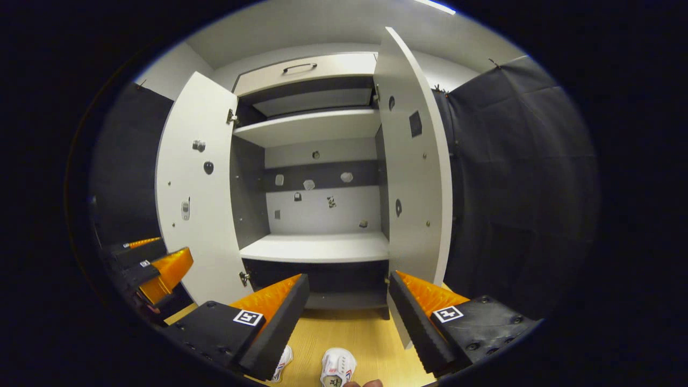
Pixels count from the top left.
what depth is the spot at pixel column 234, row 195 at
Measure in cm. Roughly is fine. -> 48
what depth is the spot at pixel column 237, row 269 at
Measure in cm. Roughly is fine. -> 42
what depth is the spot at pixel column 226, row 248 at
Measure in cm. Roughly is fine. -> 39
what depth is the spot at pixel column 230, row 223 at
Measure in cm. Roughly is fine. -> 44
what depth is the spot at pixel column 370, row 180 at
Measure in cm. Roughly is fine. -> 72
what depth is the spot at pixel column 472, row 137 at
Measure in cm. Roughly is fine. -> 83
The spot at pixel column 459, row 208 is how far from the camera, in cm? Roughly is fine. -> 100
